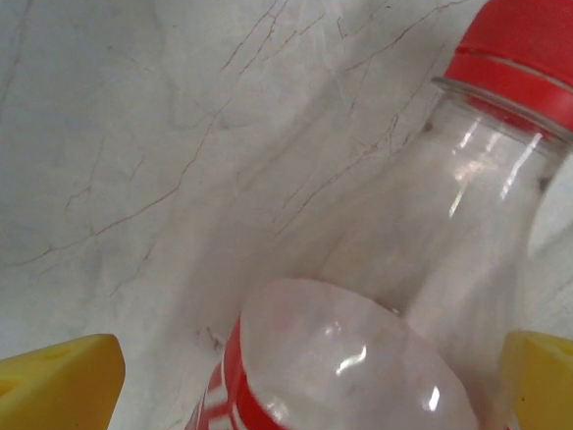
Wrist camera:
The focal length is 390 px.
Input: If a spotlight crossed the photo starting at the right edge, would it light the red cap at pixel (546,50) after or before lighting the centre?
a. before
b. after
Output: a
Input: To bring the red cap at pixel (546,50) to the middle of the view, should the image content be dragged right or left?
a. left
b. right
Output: a
